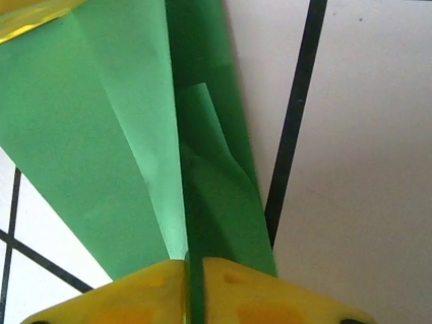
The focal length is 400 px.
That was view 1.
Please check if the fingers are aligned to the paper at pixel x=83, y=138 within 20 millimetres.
Nope
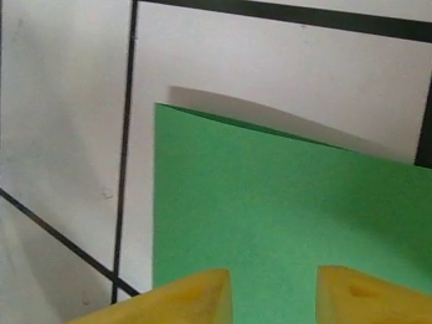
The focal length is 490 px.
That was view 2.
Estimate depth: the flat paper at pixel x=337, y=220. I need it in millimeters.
113
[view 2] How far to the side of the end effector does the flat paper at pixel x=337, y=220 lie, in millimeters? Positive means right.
15
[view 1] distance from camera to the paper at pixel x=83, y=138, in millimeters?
129
